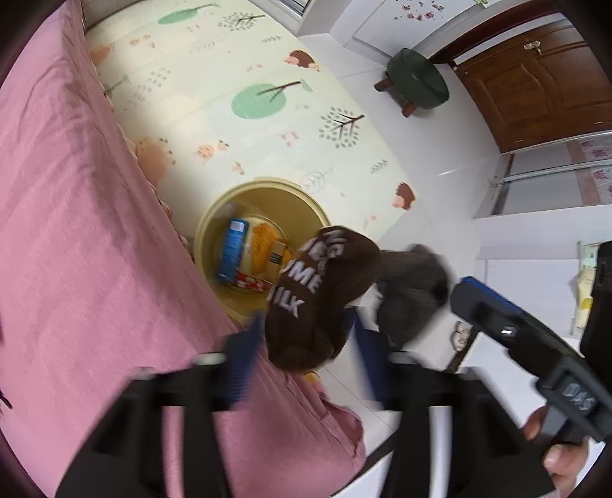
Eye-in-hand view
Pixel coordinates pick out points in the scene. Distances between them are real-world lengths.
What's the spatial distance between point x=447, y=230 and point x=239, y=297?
103.1 cm
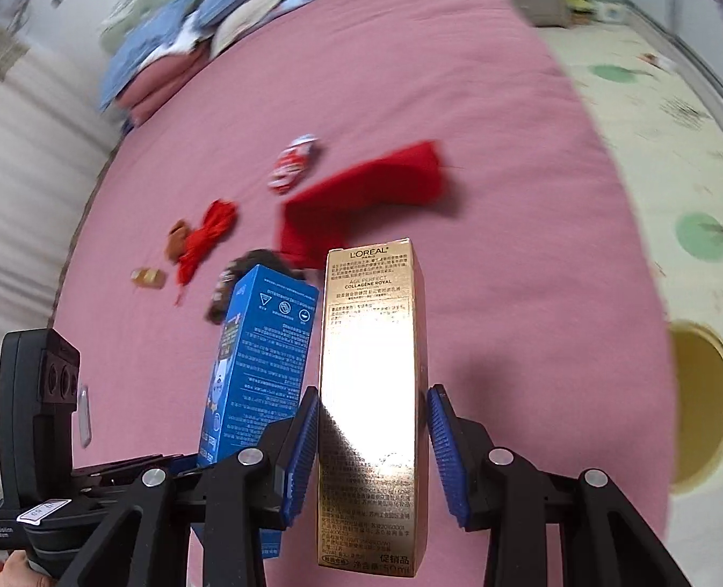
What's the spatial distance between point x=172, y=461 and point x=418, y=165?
28.2 cm
